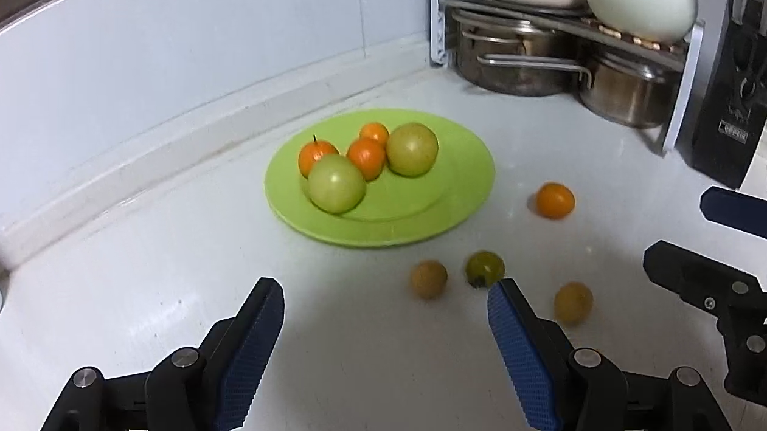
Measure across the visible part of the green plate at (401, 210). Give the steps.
Real size ≈ 21.4 cm
Edge pixels: (265, 178), (493, 178)
Apparent size = 493 - 265 = 228 px
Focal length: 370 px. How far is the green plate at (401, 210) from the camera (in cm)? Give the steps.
Depth = focal length * real size / apparent size = 370 * 21.4 / 228 = 34.7 cm
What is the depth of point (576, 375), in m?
0.07
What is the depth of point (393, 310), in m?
0.25
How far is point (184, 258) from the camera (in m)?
0.29
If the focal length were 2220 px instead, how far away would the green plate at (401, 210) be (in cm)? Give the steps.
Depth = focal length * real size / apparent size = 2220 * 21.4 / 228 = 208.4 cm
